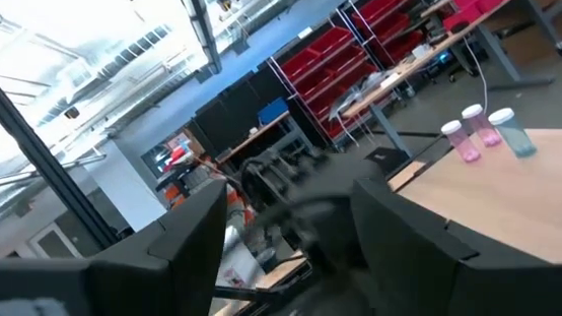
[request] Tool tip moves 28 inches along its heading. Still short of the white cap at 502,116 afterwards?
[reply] No
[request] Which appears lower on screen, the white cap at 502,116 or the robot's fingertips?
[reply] The robot's fingertips
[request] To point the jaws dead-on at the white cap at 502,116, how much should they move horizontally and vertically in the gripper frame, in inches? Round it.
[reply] 12 inches right, 3 inches down
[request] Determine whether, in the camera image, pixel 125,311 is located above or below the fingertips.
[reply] Below
